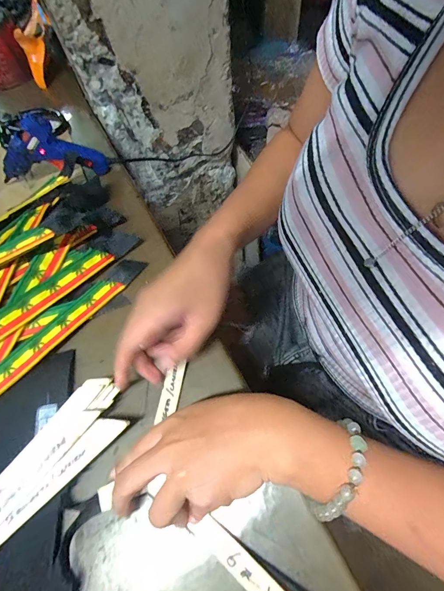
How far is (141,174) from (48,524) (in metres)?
0.496

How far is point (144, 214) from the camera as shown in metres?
0.398

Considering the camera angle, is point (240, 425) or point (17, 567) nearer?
point (240, 425)

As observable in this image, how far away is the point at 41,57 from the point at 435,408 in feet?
2.322

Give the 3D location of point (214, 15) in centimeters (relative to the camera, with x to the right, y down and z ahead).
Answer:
(-1.0, -35.3, 36.3)

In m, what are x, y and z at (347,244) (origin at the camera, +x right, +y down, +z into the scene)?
(0.079, -0.033, 0.196)

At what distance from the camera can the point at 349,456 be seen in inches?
8.05

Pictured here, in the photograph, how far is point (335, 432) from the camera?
215 millimetres

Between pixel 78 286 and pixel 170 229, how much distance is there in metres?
0.360

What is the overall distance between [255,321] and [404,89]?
14.44 inches

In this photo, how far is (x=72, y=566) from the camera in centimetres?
26.2

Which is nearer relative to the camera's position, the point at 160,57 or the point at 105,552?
the point at 105,552

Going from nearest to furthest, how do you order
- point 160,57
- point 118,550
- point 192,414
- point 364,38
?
point 364,38, point 192,414, point 118,550, point 160,57

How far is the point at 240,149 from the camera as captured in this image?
1.907 feet

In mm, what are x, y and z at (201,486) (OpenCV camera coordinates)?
(-13, 120, 211)

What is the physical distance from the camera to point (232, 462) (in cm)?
21.0

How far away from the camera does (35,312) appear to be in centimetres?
33.0

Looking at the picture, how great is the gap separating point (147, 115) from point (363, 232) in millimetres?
393

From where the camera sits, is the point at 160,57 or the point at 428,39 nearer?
the point at 428,39

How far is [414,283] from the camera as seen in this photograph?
16.4 cm

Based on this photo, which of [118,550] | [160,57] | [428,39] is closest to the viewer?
[428,39]

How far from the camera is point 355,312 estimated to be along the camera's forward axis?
0.645 feet

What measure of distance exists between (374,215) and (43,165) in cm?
44.5
